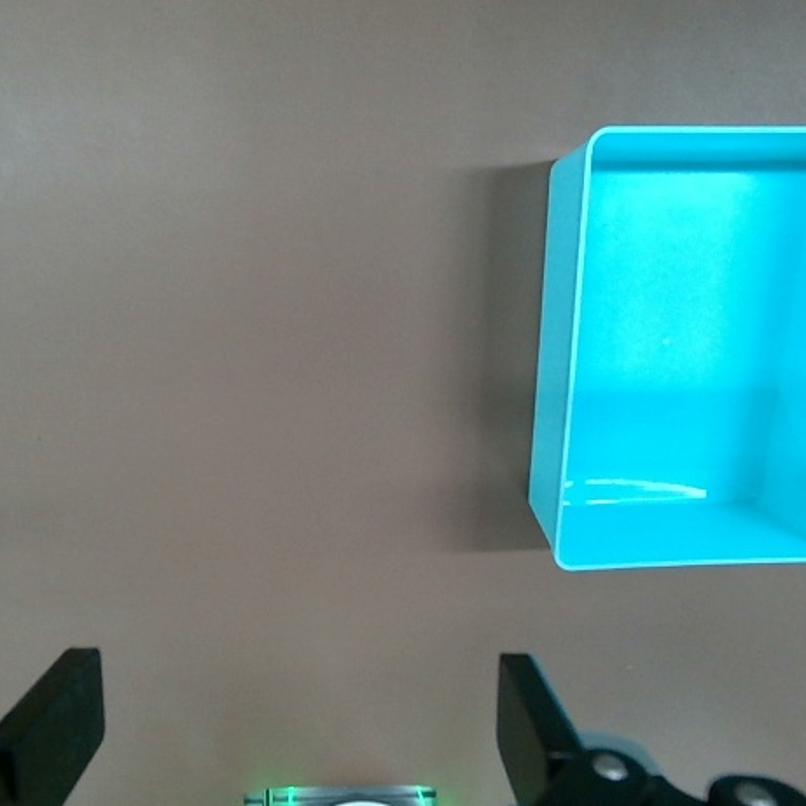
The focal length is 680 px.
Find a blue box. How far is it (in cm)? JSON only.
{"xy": [724, 263], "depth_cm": 54.5}
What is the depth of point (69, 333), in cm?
53.3
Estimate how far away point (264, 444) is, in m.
0.566
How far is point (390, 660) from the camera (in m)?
0.630
